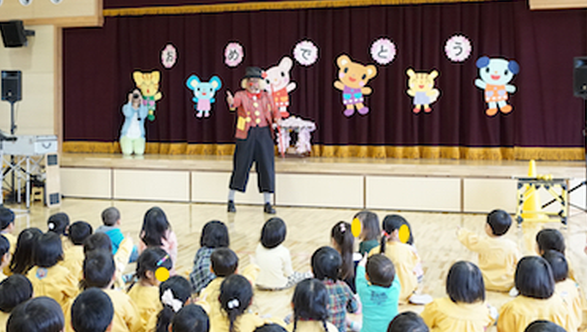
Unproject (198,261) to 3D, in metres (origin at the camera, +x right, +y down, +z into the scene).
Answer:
(-0.52, 0.53, 3.85)

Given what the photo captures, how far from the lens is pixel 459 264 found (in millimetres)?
2998

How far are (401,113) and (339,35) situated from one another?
1.36 meters

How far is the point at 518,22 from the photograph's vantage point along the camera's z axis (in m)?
8.83

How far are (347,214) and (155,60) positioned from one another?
13.4ft

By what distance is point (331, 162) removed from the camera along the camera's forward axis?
8.66m

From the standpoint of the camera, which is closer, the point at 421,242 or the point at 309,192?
the point at 421,242

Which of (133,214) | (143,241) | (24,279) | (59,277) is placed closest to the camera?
(24,279)

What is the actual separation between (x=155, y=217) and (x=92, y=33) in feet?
23.3

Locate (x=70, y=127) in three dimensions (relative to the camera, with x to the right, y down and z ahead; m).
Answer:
(-3.31, -0.58, 10.30)

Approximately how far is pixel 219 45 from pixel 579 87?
5023mm

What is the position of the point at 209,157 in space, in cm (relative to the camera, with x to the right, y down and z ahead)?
(-116, -12, 969)

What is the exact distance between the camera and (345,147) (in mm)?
9574

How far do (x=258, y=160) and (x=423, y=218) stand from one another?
6.23 ft

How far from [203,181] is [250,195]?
2.09ft

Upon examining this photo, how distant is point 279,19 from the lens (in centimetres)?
976

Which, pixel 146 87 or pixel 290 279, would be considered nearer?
pixel 290 279

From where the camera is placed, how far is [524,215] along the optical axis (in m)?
7.11

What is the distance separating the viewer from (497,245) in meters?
4.56

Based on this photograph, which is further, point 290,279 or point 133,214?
point 133,214

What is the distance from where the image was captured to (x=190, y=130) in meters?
10.1

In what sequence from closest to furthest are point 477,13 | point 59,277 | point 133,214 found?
point 59,277
point 133,214
point 477,13

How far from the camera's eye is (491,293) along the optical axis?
4474mm
